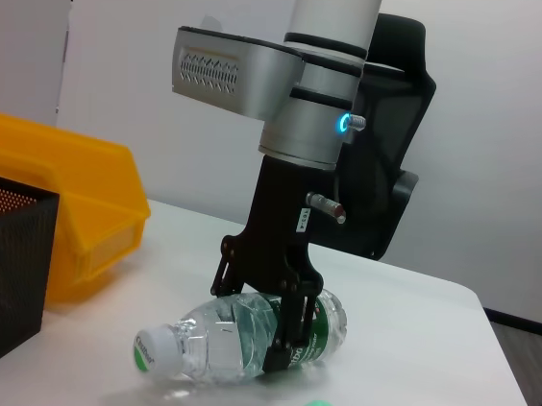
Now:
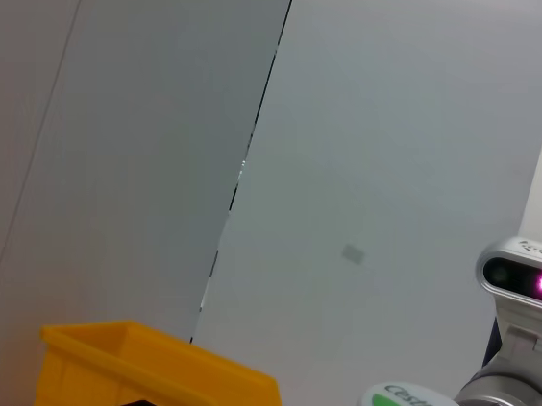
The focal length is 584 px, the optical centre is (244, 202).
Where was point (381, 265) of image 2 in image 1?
[240, 34]
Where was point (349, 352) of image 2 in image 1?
[213, 125]
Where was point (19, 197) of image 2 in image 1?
out of view
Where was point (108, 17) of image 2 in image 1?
out of view
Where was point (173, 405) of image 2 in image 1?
[12, 174]
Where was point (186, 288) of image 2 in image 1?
[37, 73]
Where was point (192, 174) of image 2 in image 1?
out of view
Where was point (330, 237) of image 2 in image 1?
[186, 7]
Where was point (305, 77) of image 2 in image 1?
out of view
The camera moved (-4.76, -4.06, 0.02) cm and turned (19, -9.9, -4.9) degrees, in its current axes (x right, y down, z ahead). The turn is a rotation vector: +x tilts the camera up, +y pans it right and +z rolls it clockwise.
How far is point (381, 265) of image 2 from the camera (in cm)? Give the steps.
In image 1: (240, 34)
Lens distortion: small
Corrected for the turn = (240, 34) rotated by (-19, 9.9, 4.9) degrees = (347, 236)
Disparity in x = 347 - 381 = -34 px
Pixels from centre = 347 - 244 = 103 px
Depth = (focal length * move right - pixels from centre * move ahead) / disparity = (584 * (-4.76) - 103 * 0.02) / (-34) = (-2779.84 - 2.06) / (-34) = -2781.9 / (-34) = 81.8 cm
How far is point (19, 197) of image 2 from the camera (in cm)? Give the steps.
In image 1: out of view, so can't triangulate
Depth ~ 52.4 cm
